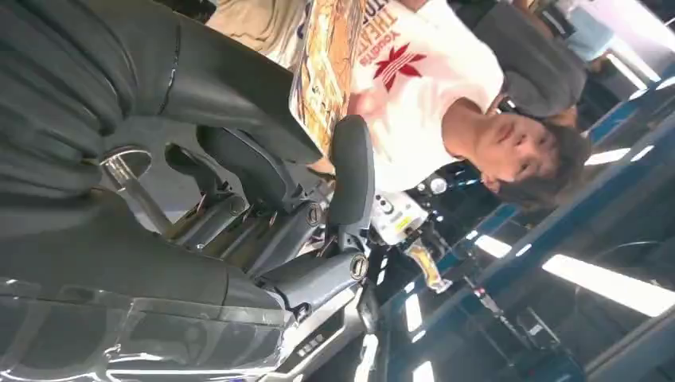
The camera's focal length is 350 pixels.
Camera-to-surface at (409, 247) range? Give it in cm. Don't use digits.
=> Two hundred one centimetres
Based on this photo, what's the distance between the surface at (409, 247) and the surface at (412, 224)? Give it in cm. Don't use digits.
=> Fourteen centimetres
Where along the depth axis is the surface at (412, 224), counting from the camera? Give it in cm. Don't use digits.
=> Two hundred three centimetres
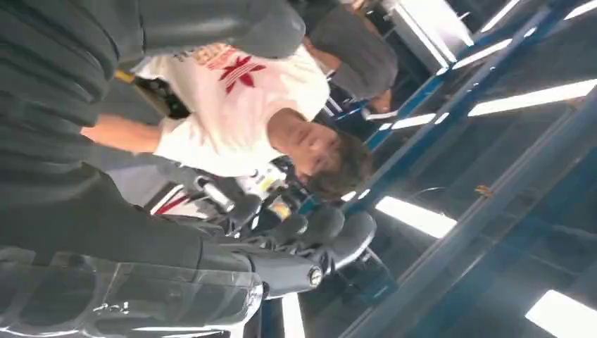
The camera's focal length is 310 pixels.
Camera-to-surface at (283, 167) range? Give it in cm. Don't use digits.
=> Two hundred eighteen centimetres
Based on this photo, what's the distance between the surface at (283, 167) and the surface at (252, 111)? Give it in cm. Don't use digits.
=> One hundred twenty-nine centimetres
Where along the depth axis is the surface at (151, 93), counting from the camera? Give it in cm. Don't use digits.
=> Two hundred fifty-three centimetres
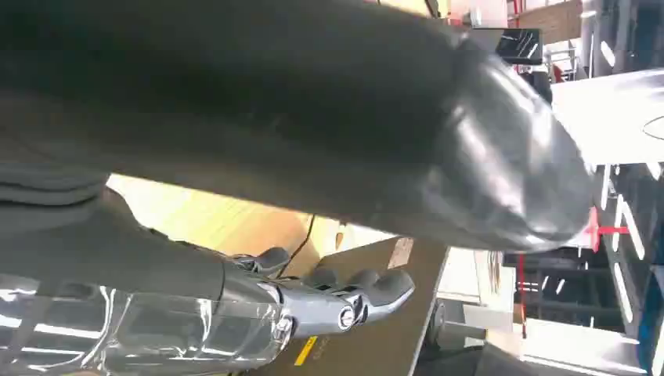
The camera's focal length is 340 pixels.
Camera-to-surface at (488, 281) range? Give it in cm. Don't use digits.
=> Fifty-four centimetres
